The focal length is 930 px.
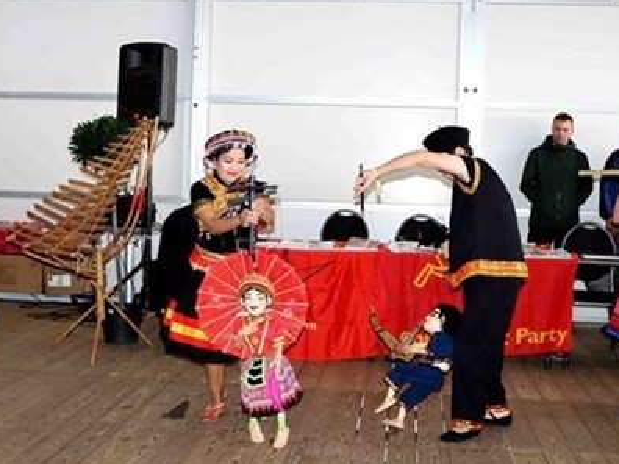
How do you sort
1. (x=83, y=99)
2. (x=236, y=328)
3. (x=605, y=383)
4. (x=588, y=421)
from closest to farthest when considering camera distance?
(x=236, y=328), (x=588, y=421), (x=605, y=383), (x=83, y=99)

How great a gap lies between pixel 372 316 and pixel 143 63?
10.0 ft

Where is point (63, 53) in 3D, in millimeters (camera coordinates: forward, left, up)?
(8476, 2257, 1634)

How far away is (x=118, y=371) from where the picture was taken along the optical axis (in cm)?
564

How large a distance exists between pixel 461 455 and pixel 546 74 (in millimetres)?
4705

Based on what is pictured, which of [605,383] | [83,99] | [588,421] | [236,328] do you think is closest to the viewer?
[236,328]

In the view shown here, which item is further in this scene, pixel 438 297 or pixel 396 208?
pixel 396 208

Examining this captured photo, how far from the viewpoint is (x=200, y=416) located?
467cm

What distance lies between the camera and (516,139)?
26.4ft

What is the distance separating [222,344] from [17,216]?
5137 mm

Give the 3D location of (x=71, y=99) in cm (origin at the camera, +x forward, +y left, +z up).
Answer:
(845, 218, 121)

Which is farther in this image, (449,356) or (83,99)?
(83,99)

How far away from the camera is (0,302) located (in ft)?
27.5

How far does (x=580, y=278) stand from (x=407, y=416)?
269 centimetres

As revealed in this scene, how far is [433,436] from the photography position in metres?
4.44

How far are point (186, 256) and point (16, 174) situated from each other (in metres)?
4.00

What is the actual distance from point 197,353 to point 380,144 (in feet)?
14.0

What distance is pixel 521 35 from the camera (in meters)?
7.99

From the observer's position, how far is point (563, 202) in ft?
24.8

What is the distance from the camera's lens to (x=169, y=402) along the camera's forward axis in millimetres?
4948

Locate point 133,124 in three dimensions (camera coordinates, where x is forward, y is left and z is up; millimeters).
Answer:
(6854, 1302, 798)

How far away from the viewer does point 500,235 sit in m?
4.27
